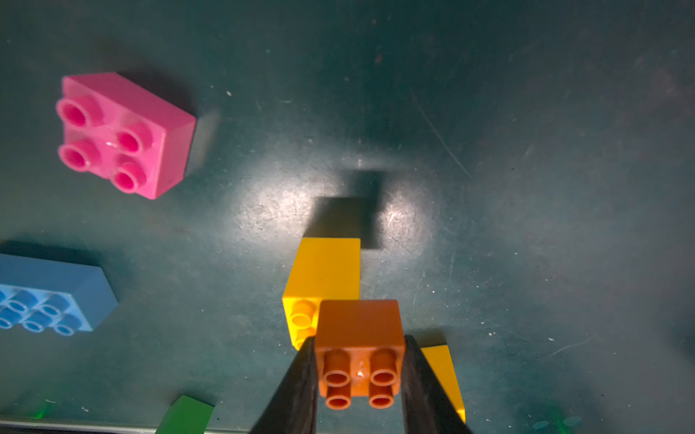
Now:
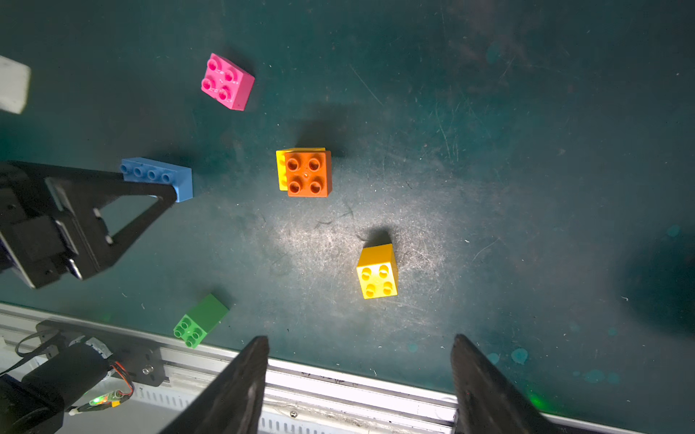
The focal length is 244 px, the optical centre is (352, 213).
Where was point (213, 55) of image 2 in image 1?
[71, 87]
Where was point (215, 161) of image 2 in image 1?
[147, 257]
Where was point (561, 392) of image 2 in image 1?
out of view
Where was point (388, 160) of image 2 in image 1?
[462, 255]
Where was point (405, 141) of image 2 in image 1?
[496, 231]
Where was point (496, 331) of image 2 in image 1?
[553, 406]
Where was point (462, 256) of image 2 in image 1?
[539, 353]
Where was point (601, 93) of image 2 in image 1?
out of view
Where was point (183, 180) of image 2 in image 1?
[90, 298]
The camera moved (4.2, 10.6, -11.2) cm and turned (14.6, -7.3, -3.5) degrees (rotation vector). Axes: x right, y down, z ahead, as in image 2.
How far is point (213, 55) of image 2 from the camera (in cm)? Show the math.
Same point in image 1: (71, 87)
Lens distortion: small, but non-square pixels can throw off triangulation
Estimated depth ≈ 21.3 cm
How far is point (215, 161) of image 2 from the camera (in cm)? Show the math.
Same point in image 1: (147, 257)
Lens distortion: small
Without the rotation = (147, 257) rotated by (-14.6, 7.3, 3.5) degrees = (179, 306)
Disparity in y = 306 − 161 = 145 px
Pixels from centre = 306 − 213 = 93 px
Depth = (focal length × move down − pixels from centre × move ahead) ÷ disparity = (244 × 10.6 − 93 × (-11.2)) ÷ 145 = (2586.4 − (-1041.6)) ÷ 145 = 3628 ÷ 145 = 25.0 cm
